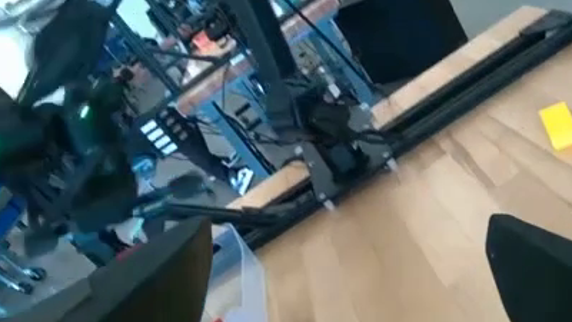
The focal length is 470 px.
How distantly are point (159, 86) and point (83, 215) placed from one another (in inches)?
65.11

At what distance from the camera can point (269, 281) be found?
622 millimetres

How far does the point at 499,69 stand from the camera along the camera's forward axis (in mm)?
642

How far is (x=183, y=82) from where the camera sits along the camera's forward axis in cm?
205.1

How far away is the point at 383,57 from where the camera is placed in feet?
8.698

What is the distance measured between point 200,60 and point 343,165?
62.35 inches

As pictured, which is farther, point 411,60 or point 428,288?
point 411,60

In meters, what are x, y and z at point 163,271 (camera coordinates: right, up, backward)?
(-0.020, -0.018, -0.078)

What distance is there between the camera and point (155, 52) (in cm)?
214.5

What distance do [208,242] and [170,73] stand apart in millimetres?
2108

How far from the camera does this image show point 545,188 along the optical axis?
0.455 metres

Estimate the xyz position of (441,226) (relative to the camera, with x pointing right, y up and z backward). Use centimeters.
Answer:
(17.2, -7.3, -50.5)

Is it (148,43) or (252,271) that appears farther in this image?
(148,43)

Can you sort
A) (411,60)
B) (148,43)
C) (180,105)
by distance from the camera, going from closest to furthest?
(180,105) → (148,43) → (411,60)

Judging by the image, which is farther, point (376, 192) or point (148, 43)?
point (148, 43)

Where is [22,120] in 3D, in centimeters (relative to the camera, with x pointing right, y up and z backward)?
(-25.4, 3.9, -46.0)

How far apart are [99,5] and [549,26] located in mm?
586

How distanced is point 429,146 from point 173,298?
593mm

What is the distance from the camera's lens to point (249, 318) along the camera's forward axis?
521 millimetres

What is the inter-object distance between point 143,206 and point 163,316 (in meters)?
0.451

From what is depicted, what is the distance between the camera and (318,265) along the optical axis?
58.7cm

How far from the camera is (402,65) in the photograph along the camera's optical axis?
2.620 meters

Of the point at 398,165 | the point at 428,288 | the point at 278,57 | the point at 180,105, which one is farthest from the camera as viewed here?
the point at 180,105
